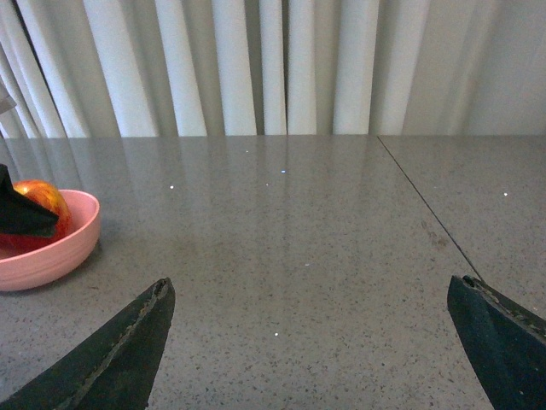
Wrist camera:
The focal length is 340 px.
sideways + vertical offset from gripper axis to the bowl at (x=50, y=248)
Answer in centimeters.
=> left: 20.2 and down: 10.6
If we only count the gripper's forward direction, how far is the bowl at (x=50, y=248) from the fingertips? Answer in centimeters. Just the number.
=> 16.0
